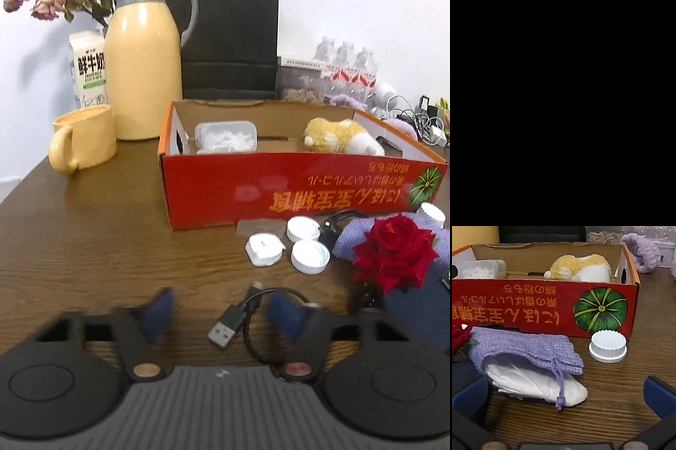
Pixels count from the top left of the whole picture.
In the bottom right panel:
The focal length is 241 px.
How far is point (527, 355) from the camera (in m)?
0.175
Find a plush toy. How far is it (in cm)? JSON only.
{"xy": [582, 268], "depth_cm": 37.1}
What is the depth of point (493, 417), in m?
0.179
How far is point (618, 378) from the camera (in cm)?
21.9
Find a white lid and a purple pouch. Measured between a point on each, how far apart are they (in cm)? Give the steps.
White lid: at (608, 346), depth ≈ 24.0 cm
Purple pouch: at (527, 349), depth ≈ 18.3 cm
Gap across the image ≈ 7.2 cm
Depth gap = 24.0 - 18.3 = 5.7 cm
Distance = √(gap across the image² + depth gap²) = √(7.2² + 5.7²) = 9.2 cm
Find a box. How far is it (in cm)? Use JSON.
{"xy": [517, 310], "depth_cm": 27.5}
